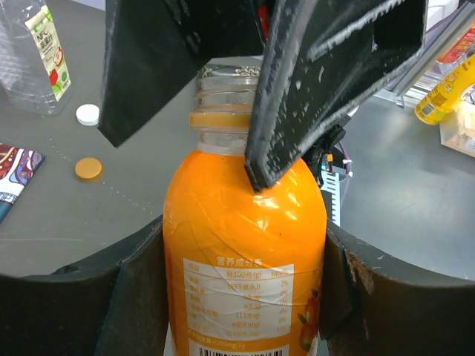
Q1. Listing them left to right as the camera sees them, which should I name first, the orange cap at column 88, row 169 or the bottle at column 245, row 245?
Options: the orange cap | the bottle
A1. the orange cap

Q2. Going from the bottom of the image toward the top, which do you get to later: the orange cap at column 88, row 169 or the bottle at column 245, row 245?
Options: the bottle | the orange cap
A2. the orange cap

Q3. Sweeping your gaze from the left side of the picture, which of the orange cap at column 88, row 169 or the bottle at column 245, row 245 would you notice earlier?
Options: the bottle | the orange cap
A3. the orange cap

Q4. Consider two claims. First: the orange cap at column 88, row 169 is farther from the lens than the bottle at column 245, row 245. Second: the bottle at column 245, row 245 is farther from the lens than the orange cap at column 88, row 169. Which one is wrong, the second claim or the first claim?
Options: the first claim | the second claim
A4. the second claim

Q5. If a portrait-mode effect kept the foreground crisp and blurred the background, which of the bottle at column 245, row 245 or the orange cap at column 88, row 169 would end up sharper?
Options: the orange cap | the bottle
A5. the bottle

